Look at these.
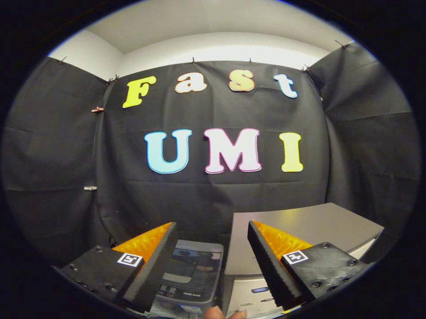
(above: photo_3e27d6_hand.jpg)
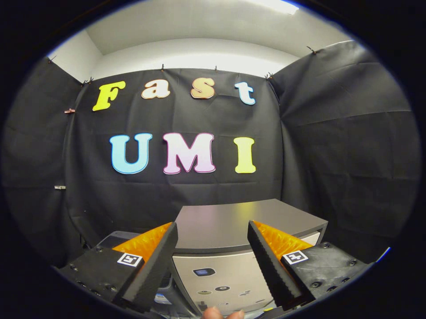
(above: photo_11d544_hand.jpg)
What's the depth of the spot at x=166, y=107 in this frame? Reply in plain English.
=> The distance from the camera to the spot at x=166, y=107 is 97.9 cm.
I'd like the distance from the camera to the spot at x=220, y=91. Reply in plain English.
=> In camera coordinates, the spot at x=220, y=91 has a depth of 109.0 cm.
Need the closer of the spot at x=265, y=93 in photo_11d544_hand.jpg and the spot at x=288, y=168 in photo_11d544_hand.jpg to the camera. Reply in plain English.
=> Comparing the spot at x=265, y=93 in photo_11d544_hand.jpg with the spot at x=288, y=168 in photo_11d544_hand.jpg, the nearer to the camera is the spot at x=288, y=168 in photo_11d544_hand.jpg.
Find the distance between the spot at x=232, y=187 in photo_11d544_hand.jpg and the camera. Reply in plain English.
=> The estimated depth of the spot at x=232, y=187 in photo_11d544_hand.jpg from the camera is 100.5 cm.
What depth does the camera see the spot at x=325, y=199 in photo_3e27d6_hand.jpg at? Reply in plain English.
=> The distance between the lens and the spot at x=325, y=199 in photo_3e27d6_hand.jpg is 78.1 cm.
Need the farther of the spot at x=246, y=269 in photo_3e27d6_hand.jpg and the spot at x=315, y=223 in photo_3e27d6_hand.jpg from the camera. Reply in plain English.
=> Comparing the spot at x=315, y=223 in photo_3e27d6_hand.jpg and the spot at x=246, y=269 in photo_3e27d6_hand.jpg, the more distant object is the spot at x=315, y=223 in photo_3e27d6_hand.jpg.
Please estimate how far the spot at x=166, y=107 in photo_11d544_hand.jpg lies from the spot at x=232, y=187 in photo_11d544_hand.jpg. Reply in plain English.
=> As the crow flies, the spot at x=166, y=107 in photo_11d544_hand.jpg to the spot at x=232, y=187 in photo_11d544_hand.jpg is 82.3 cm.
